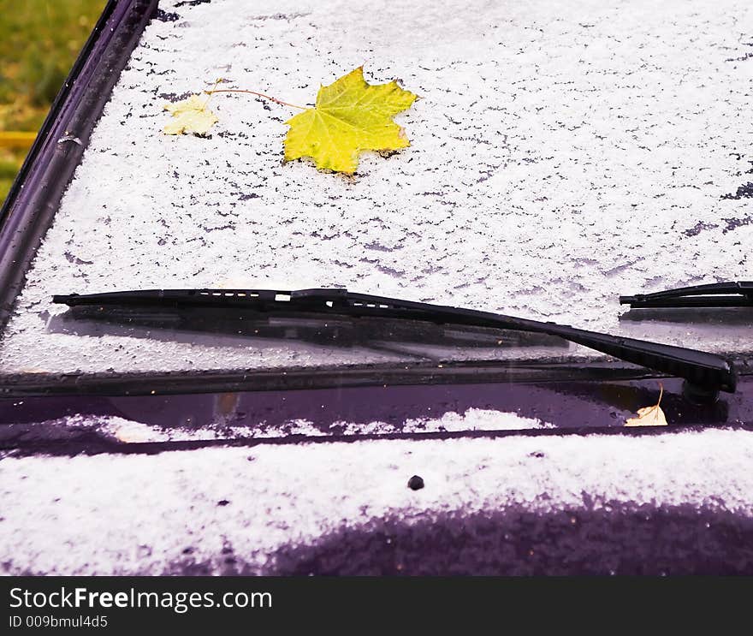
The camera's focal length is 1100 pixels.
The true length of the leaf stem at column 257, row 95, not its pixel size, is 107 mm.
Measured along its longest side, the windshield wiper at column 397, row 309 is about 559 mm.
